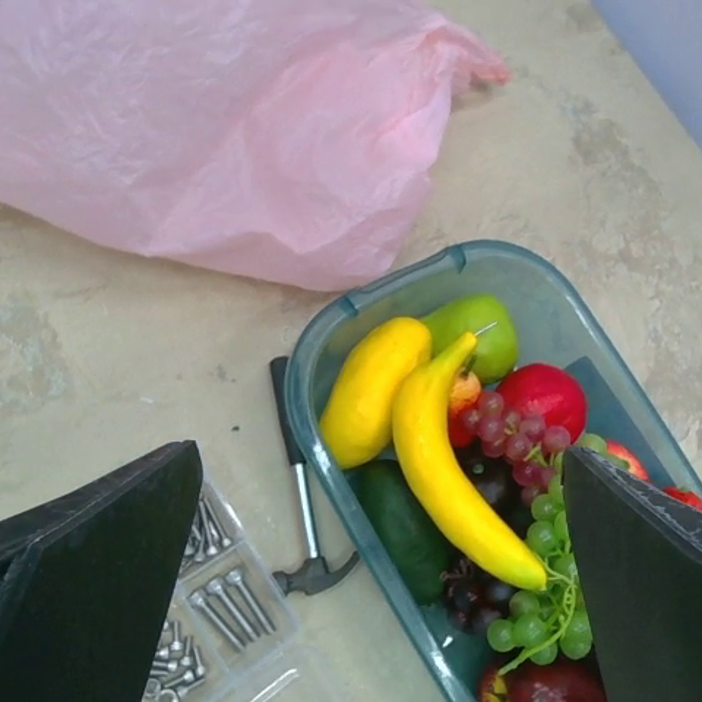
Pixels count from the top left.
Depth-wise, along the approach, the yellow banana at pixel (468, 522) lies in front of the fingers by 95 millimeters.
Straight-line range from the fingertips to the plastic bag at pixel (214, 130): 326 millimeters.
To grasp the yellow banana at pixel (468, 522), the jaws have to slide right.
